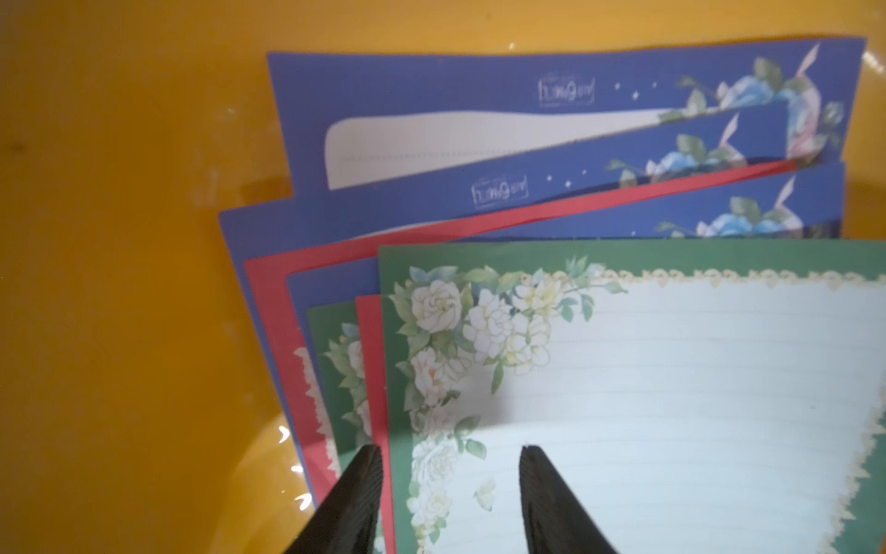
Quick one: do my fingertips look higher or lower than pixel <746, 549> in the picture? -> higher
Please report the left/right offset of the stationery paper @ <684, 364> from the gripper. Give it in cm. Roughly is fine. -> 8cm to the right
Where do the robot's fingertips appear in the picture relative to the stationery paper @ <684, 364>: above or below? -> below
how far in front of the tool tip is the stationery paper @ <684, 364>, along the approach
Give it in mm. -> ~22mm
